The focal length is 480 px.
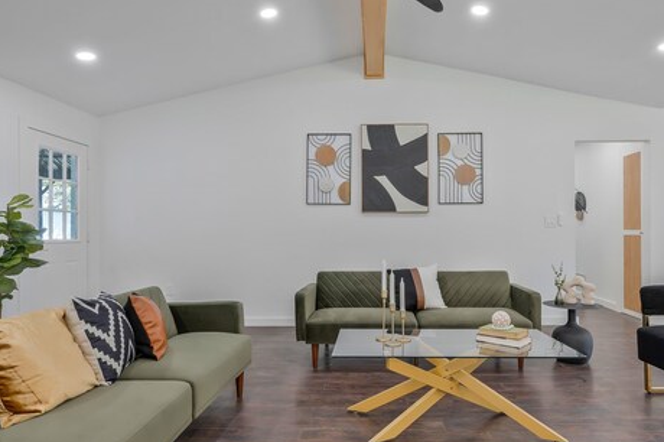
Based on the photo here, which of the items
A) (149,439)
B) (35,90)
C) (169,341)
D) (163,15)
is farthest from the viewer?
(35,90)

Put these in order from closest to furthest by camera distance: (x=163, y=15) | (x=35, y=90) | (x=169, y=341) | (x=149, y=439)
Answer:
(x=149, y=439) → (x=169, y=341) → (x=163, y=15) → (x=35, y=90)

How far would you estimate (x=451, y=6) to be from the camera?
161 inches

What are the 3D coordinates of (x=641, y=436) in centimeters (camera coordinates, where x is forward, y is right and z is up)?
(244, 167, -116)

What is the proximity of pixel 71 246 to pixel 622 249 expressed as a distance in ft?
22.1

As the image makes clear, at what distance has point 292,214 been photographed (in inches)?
220

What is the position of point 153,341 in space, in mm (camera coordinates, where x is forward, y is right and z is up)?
(2677, -965, -659)

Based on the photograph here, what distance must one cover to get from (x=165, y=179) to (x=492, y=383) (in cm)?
425

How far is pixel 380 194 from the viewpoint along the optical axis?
5450mm

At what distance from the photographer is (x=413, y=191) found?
5.42 meters

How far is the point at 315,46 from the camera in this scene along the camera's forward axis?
5139 millimetres

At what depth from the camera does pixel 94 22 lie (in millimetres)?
3854

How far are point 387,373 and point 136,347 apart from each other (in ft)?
6.01

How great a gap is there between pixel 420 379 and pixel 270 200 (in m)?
3.40

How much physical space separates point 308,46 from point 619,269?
197 inches

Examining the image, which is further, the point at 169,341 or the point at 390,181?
the point at 390,181

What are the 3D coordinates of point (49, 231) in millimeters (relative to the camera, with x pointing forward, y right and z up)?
(5028, -2808, -114)

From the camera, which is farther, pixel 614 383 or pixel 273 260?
pixel 273 260

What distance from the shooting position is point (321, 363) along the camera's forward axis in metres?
4.03

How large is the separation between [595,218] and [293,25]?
5326mm

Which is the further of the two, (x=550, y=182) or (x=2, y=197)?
(x=550, y=182)

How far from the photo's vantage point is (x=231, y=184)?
5.68m

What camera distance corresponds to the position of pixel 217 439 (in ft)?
8.52
